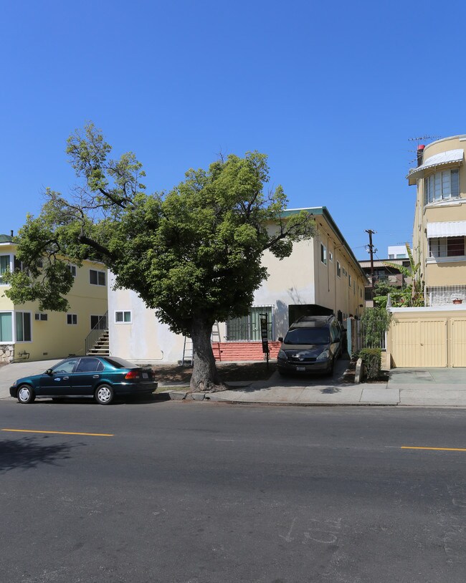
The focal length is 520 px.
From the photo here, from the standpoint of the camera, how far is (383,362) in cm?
1975

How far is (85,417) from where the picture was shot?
1265 centimetres

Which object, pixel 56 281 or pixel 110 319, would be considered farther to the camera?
pixel 110 319

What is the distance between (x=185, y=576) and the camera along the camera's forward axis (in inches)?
166

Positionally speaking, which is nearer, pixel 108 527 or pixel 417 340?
pixel 108 527

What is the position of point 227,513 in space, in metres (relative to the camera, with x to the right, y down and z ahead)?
(-0.06, 2.36, 5.56)

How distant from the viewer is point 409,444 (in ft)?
28.3

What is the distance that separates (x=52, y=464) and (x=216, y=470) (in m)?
2.53

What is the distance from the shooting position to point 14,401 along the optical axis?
1722 centimetres

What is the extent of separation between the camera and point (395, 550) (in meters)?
4.55

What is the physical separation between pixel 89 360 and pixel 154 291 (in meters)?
3.05

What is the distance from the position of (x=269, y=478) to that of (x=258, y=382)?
449 inches

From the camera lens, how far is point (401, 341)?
19766 mm

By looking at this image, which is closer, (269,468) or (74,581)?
(74,581)

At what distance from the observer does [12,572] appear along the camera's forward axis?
14.3ft

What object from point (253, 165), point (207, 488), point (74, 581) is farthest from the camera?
point (253, 165)

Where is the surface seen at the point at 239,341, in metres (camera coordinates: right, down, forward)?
(0.29, 2.18, 22.64)

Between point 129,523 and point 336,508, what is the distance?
7.20ft

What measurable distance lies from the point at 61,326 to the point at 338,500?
26.6 meters

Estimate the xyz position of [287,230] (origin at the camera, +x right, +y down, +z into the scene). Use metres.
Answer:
(1.76, -1.97, 17.08)

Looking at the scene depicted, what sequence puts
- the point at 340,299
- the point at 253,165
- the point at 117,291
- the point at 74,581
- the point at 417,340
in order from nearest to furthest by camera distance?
the point at 74,581 < the point at 253,165 < the point at 417,340 < the point at 117,291 < the point at 340,299

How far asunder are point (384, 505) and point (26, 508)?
3.97 metres

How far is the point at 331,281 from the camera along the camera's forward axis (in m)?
28.4
